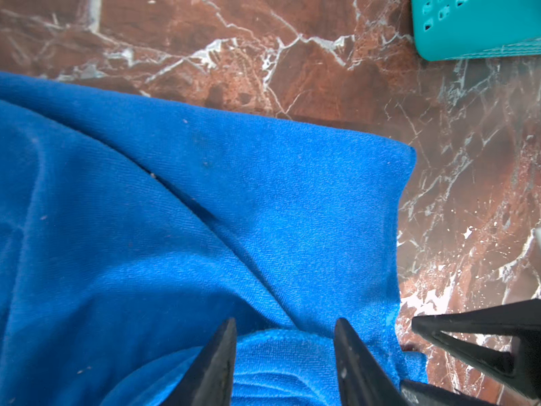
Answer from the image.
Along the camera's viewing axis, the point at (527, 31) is 11cm out.
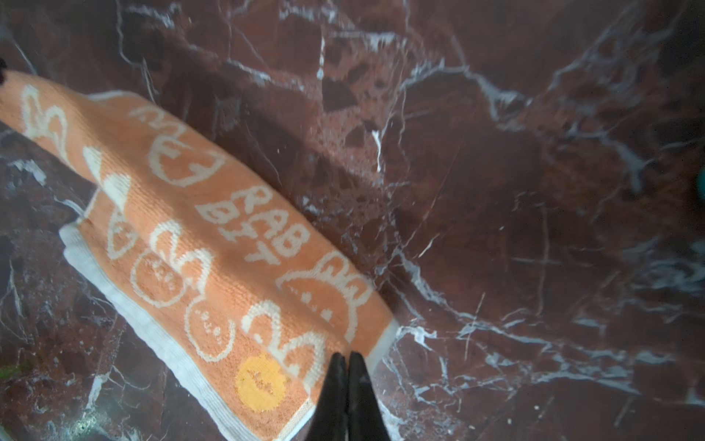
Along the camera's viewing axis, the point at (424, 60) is 17cm out.
